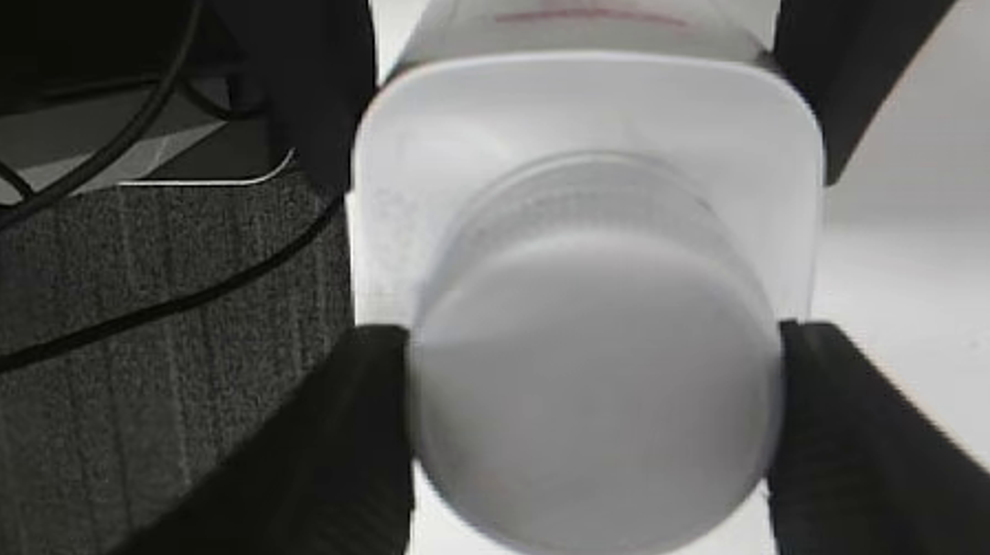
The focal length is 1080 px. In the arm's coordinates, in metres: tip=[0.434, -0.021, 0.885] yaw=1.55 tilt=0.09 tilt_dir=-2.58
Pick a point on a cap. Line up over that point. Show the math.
Cap: at (596, 410)
Where the gripper would land: (596, 407)
Offset right in the picture ≈ 0.000 m
Offset up in the picture ≈ 0.006 m
Picture right, in the arm's axes = (cos(yaw), sin(yaw)) = (cos(1.55), sin(1.55)) = (0.021, 1.000)
Picture up, in the arm's axes = (-sin(yaw), cos(yaw)) = (-1.000, 0.021)
Move = offset right × picture right + offset up × picture up = 0.000 × (0.021, 1.000) + 0.006 × (-1.000, 0.021) = (-0.006, 0.000) m
Goal = tip + move = (0.434, -0.021) + (-0.006, 0.000) = (0.428, -0.021) m
Distance to move = √((-0.006)² + 0.000²) = 0.006 m
Already lined up (within 0.02 m)? 0.006 < 0.02, so yes
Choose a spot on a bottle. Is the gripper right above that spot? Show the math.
Bottle: at (592, 111)
Where the gripper would land: (596, 407)
Offset right in the picture ≈ -0.002 m
Offset up in the picture ≈ 0.030 m
Picture right, in the arm's axes = (cos(yaw), sin(yaw)) = (cos(1.55), sin(1.55)) = (0.021, 1.000)
Picture up, in the arm's axes = (-sin(yaw), cos(yaw)) = (-1.000, 0.021)
Move = offset right × picture right + offset up × picture up = -0.002 × (0.021, 1.000) + 0.030 × (-1.000, 0.021) = (-0.030, -0.001) m
Goal = tip + move = (0.434, -0.021) + (-0.030, -0.001) = (0.404, -0.022) m
Distance to move = √((-0.030)² + (-0.001)²) = 0.030 m
Lined up (within 0.02 m)? 0.030 ≥ 0.02, so no
